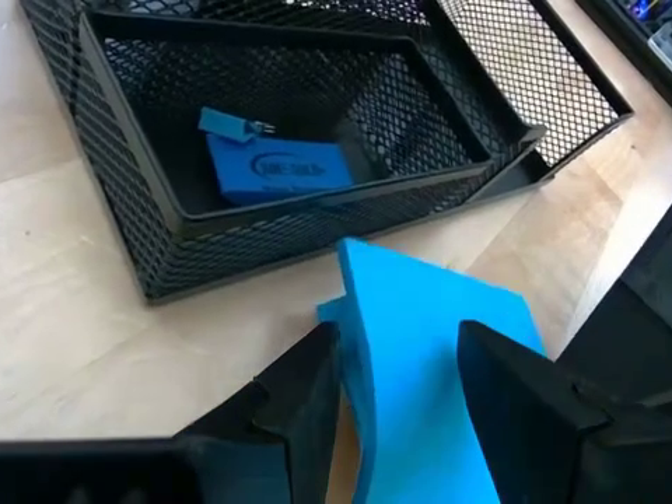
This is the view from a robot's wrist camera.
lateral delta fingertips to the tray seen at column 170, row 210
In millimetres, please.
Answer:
Roughly 43 mm left for the tray seen at column 170, row 210.
